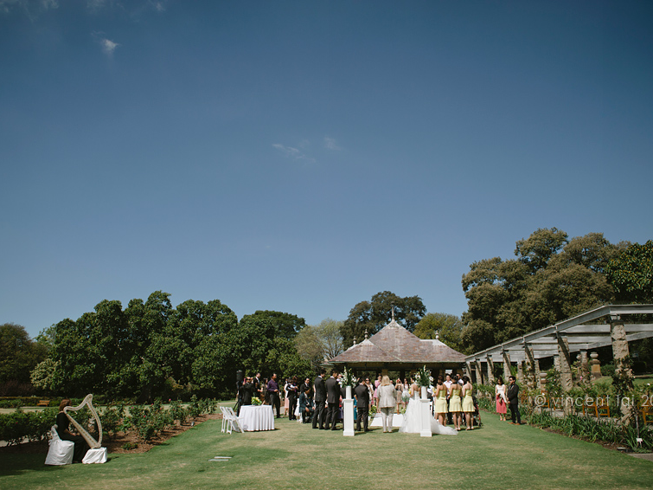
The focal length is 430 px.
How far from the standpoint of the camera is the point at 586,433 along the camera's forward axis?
9978mm

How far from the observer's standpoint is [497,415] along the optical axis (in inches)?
714

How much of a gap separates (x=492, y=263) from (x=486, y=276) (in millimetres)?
1615

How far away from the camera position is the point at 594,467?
707 cm

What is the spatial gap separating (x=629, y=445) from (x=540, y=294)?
26.6 metres

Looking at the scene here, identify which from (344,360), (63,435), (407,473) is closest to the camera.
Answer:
(407,473)

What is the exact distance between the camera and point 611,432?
9197mm

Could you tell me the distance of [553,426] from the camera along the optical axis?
12.1 metres

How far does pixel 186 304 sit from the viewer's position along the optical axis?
33938 mm

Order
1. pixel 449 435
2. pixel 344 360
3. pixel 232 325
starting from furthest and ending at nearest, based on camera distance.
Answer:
pixel 232 325 → pixel 344 360 → pixel 449 435

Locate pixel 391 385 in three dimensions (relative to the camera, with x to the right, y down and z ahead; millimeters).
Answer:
(1846, 4005, 12234)

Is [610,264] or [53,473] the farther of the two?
[610,264]

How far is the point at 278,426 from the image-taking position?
1460cm

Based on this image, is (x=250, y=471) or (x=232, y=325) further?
(x=232, y=325)

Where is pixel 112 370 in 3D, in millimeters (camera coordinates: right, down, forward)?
(-15092, 8815, 30338)

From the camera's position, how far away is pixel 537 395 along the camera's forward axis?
1454 centimetres

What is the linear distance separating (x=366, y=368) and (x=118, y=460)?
2098 cm

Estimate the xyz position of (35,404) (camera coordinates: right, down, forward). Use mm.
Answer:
(-21598, 11882, 32060)

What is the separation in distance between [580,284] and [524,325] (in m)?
5.46

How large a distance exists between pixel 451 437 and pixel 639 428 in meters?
4.13

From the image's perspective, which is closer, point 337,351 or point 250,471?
point 250,471

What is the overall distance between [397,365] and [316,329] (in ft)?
106

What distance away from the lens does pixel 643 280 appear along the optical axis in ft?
78.9
